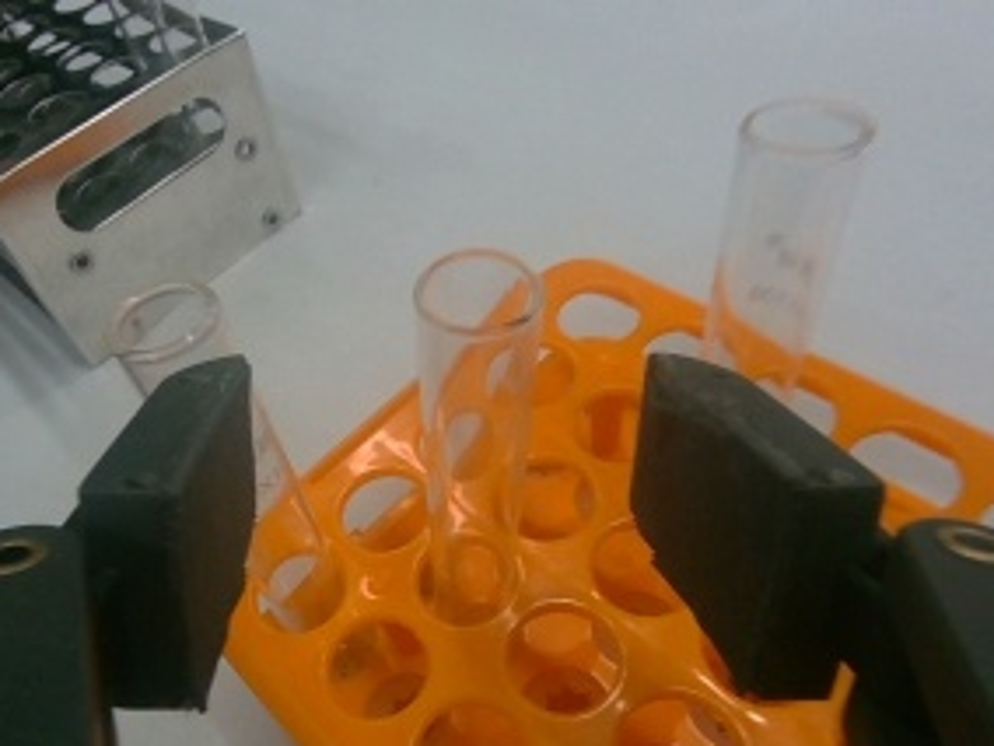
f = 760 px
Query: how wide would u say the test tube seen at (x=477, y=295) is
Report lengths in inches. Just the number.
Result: 0.5
